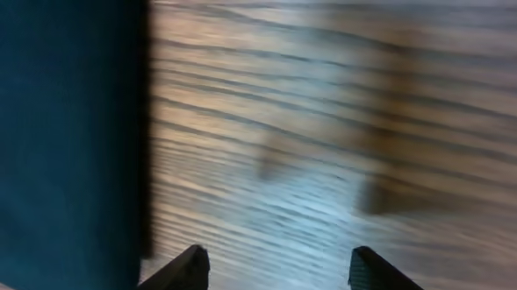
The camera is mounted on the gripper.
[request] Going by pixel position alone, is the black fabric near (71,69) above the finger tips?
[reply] Yes.
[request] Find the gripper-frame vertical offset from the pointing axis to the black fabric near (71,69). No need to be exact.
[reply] Up 6 centimetres.
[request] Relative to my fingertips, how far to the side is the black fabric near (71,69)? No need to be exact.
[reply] Left 8 centimetres.
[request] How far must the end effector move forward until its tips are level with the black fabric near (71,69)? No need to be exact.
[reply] 4 centimetres.
